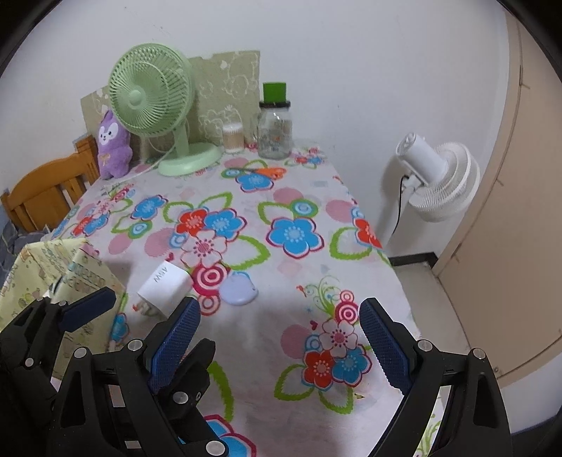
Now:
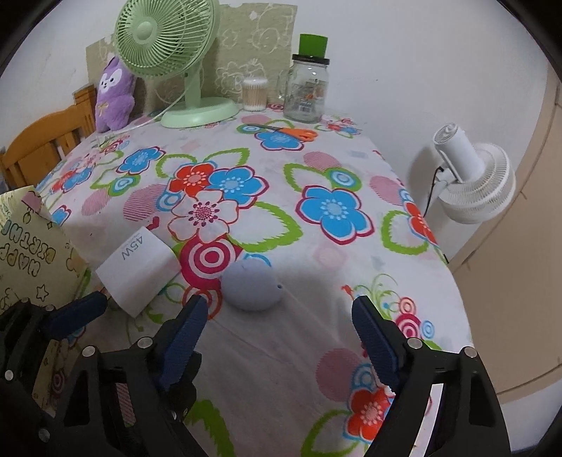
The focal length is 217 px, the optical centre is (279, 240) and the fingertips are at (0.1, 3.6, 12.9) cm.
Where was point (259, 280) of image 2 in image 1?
[242, 287]
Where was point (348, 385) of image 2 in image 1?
[302, 348]
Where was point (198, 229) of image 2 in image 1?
[201, 259]
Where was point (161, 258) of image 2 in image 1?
[181, 280]
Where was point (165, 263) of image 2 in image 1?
[184, 282]
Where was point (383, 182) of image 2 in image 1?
[337, 205]
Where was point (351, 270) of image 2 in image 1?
[304, 275]
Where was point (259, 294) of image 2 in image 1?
[242, 295]
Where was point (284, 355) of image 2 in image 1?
[260, 331]
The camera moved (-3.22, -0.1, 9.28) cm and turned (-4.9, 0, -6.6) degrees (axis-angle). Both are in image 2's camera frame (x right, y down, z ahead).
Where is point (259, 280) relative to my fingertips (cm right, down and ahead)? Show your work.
In image 1: (242, 287)
Lens distortion: small
With the camera's turn undone = (242, 287) rotated by (4.9, 0, 6.6) degrees = (238, 263)
Parallax in x = 238 - 259 = -21 px
Pixels from centre = 238 - 279 = -41 px
Depth = (focal length * move right - pixels from centre * move ahead) / parallax = (217 * (-3.22) - (-41) * 9.28) / (-21) = (-698.74 - (-380.48)) / (-21) = -318.26 / (-21) = 15.2 cm
Right of the camera = (x - centre x) * depth / focal length = (259 - 279) * 15.2 / 217 = -1.4 cm
Down from the camera = (y - centre y) * depth / focal length = (280 - 240) * 15.2 / 217 = 2.8 cm
From the fingertips = (right, down, depth) - fingertips = (-1.4, 2.8, 15.2) - (0.1, 3.6, 12.9) = (-1.5, -0.8, 2.3) cm
Between the fingers? no
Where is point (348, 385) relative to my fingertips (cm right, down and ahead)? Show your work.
In image 1: (302, 348)
Lens distortion: too large to triangulate
Estimated depth ~ 11.1 cm
Right of the camera ~ 4.4 cm
Down from the camera ~ 9.3 cm
From the fingertips = (right, down, depth) - fingertips = (4.4, 9.3, 11.1) - (0.1, 3.6, 12.9) = (4.3, 5.7, -1.8) cm
Between the fingers? no
